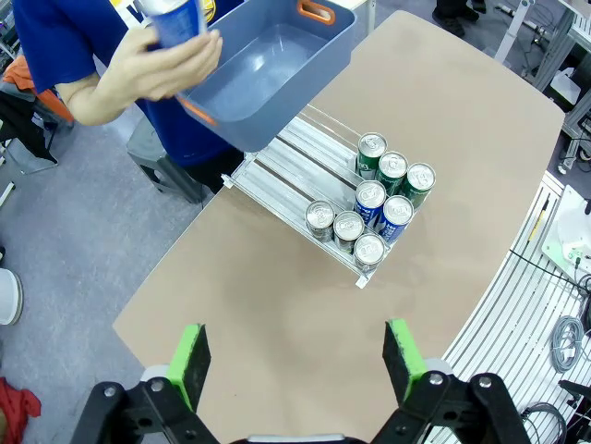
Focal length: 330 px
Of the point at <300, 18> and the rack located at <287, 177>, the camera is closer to the point at <300, 18>.
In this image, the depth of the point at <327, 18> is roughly 486mm.
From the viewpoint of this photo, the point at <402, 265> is 646mm away.
